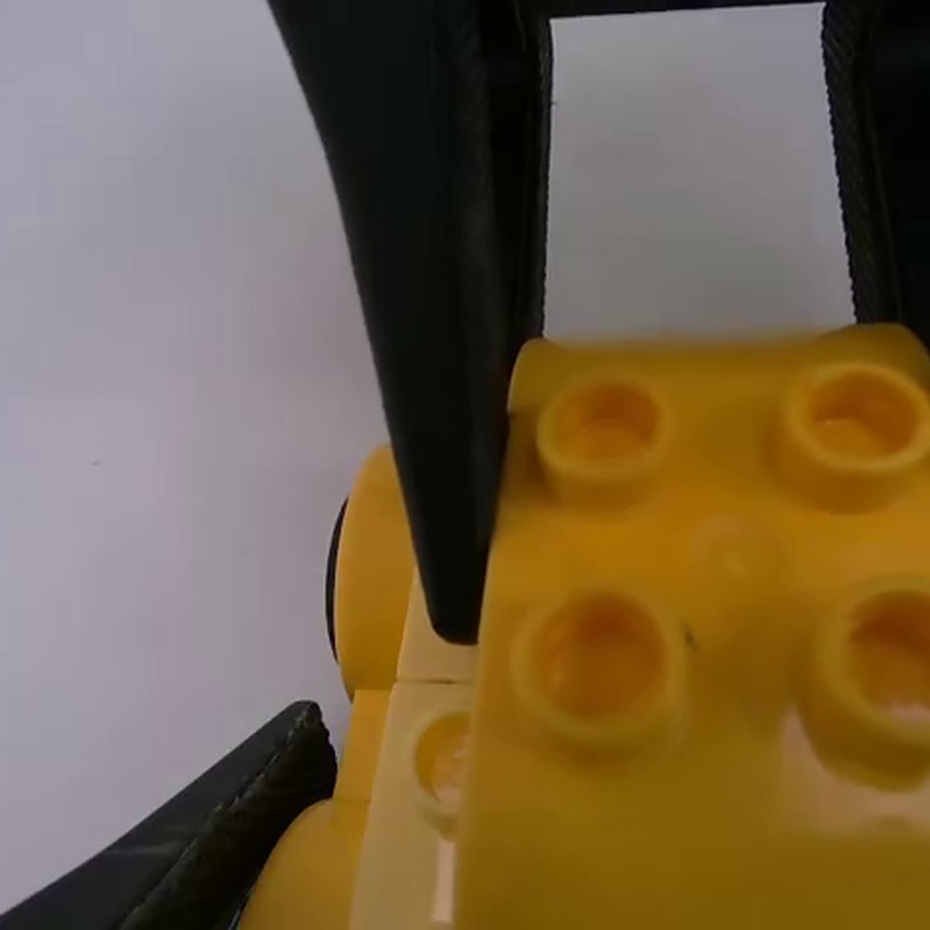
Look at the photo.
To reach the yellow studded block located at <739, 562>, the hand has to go right.
